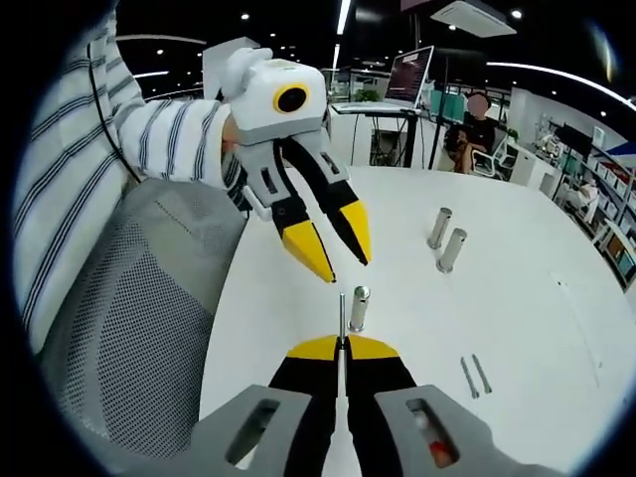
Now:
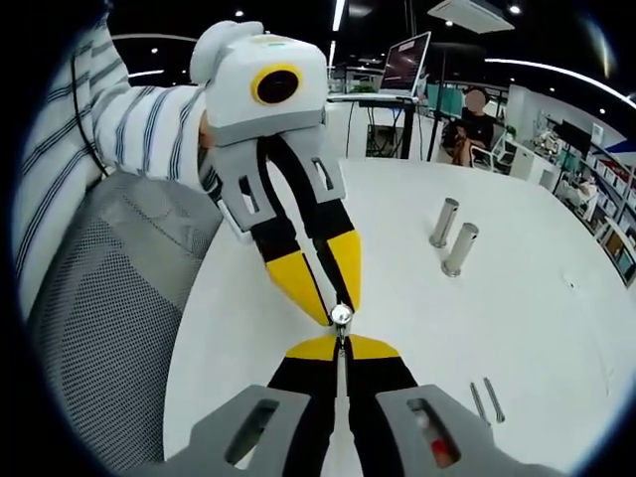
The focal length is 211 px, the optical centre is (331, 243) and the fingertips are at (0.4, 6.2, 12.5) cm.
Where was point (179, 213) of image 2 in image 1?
[206, 217]
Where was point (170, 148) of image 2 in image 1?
[194, 153]
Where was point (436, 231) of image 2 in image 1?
[433, 234]
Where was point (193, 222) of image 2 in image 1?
[218, 225]
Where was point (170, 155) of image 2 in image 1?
[194, 158]
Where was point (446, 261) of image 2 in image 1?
[440, 260]
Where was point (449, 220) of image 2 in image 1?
[443, 226]
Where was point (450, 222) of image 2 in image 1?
[444, 227]
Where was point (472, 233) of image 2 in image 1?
[461, 236]
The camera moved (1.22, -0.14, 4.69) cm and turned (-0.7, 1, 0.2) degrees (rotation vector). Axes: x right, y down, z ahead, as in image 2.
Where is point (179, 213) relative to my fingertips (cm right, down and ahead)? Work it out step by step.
In image 1: (206, 217)
Lens distortion: too large to triangulate
Estimated depth ~ 23.8 cm
Right of the camera ~ -21.5 cm
Down from the camera ~ -4.3 cm
Offset = (right, down, depth) - fingertips = (-21.5, -4.3, 23.8) - (0.4, 6.2, 12.5) = (-21.9, -10.5, 11.3) cm
If I closed now, would that point be between the fingertips? no
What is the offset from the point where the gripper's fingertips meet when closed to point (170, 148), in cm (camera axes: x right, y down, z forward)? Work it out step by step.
In image 1: (194, 153)
Lens distortion: too large to triangulate
Estimated depth ~ 14.1 cm
Right of the camera ~ -15.4 cm
Down from the camera ~ -9.0 cm
Offset = (right, down, depth) - fingertips = (-15.4, -9.0, 14.1) - (0.4, 6.2, 12.5) = (-15.8, -15.2, 1.6) cm
If I closed now, would that point be between the fingertips? no
